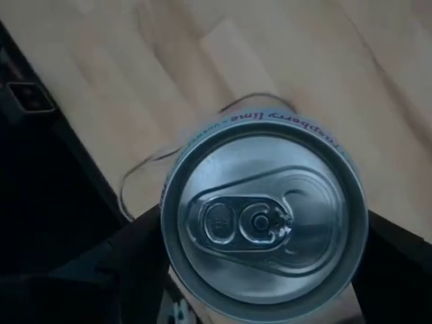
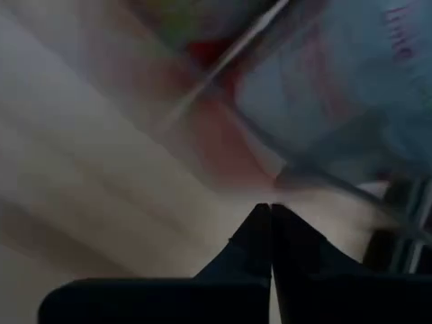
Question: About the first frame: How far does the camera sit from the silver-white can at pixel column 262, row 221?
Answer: 77 millimetres, roughly.

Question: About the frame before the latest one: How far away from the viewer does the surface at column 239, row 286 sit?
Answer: It's roughly 78 millimetres from the lens.

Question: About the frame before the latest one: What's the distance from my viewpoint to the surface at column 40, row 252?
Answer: About 622 millimetres.

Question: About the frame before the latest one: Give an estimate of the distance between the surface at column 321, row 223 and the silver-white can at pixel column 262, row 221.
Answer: They're about 16 millimetres apart.

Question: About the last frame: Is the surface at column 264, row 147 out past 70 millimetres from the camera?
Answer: yep

